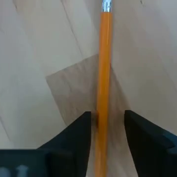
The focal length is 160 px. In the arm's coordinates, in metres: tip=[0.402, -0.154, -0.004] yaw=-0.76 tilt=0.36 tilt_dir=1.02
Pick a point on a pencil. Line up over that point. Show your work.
Pencil: pixel (103, 83)
Spot straight below the gripper: (107, 117)
Error right in the picture ≈ -0.002 m
Error up in the picture ≈ 0.023 m
Picture right, in the arm's axes = (cos(yaw), sin(yaw)) = (cos(-0.76), sin(-0.76)) = (0.725, -0.689)
Picture up, in the arm's axes = (-sin(yaw), cos(yaw)) = (0.689, 0.725)
Move = error right × picture right + error up × picture up = -0.002 × (0.725, -0.689) + 0.023 × (0.689, 0.725) = (0.014, 0.018) m
Goal = tip + move = (0.402, -0.154) + (0.014, 0.018) = (0.416, -0.136) m
Length of the move = √(0.014² + 0.018²) = 0.023 m
Lined up before the move (within 0.02 m)? 0.023 ≥ 0.02, so no
